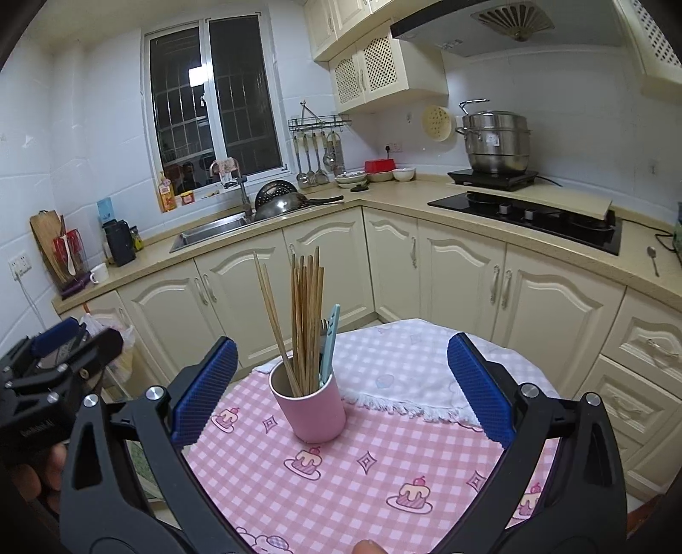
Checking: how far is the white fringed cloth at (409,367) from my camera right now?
16.1 in, roughly.

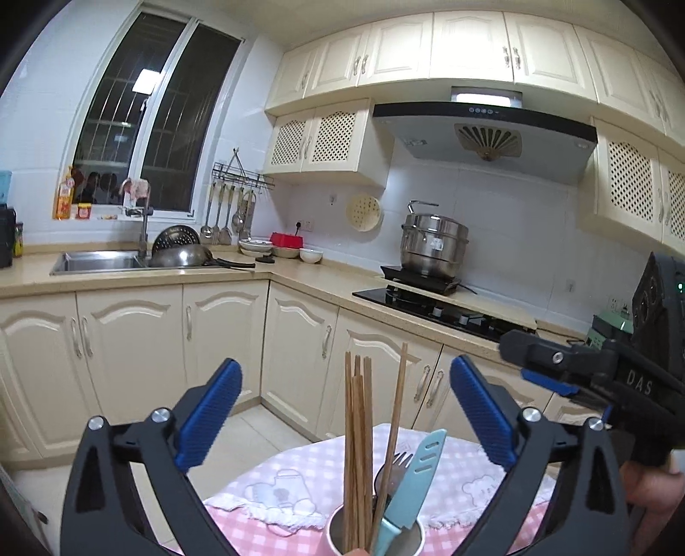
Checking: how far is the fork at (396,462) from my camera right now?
7.4 in, roughly.

